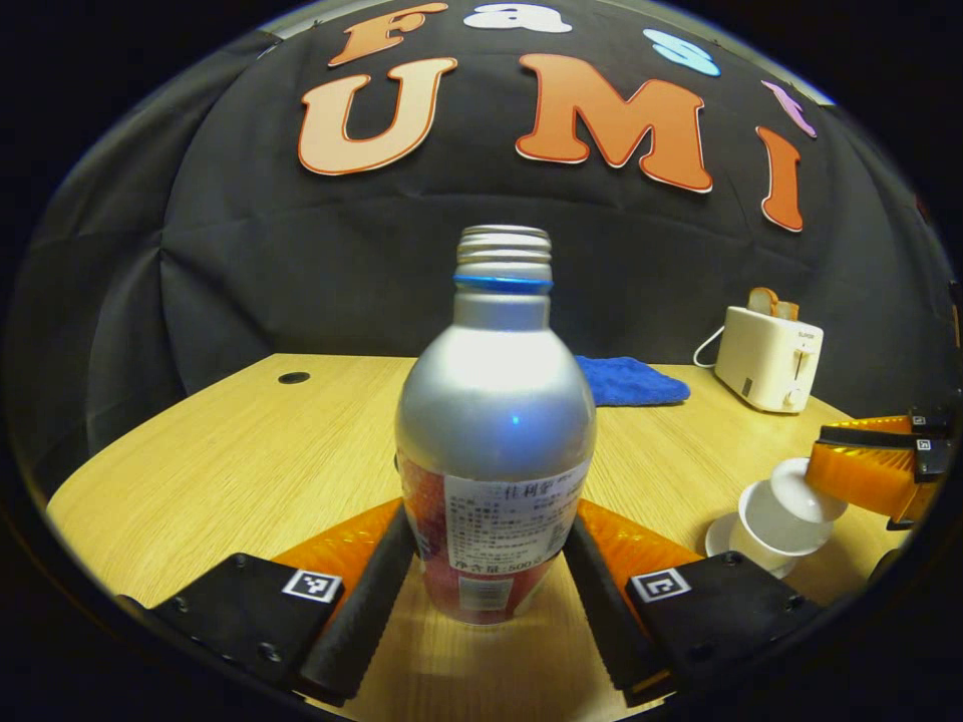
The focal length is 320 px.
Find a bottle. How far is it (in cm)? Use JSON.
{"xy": [496, 412], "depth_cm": 7.7}
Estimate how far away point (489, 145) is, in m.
0.385
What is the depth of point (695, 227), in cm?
44.4
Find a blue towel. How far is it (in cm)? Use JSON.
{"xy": [625, 382], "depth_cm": 42.3}
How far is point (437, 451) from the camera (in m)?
0.079
